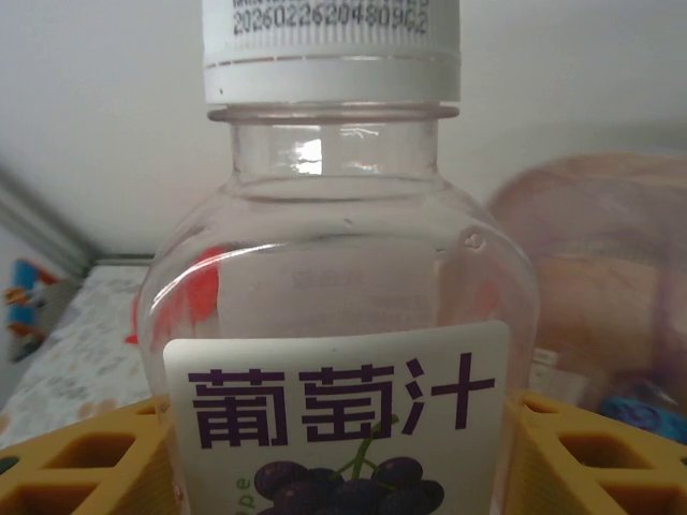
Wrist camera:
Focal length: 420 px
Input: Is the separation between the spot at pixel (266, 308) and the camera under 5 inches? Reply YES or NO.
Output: YES
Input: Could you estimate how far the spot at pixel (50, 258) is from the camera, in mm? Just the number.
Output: 877
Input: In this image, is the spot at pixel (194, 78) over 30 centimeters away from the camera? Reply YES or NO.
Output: YES
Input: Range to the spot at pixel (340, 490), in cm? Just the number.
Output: 6
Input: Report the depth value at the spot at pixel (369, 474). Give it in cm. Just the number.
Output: 6
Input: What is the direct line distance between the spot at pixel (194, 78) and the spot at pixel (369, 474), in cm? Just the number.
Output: 54
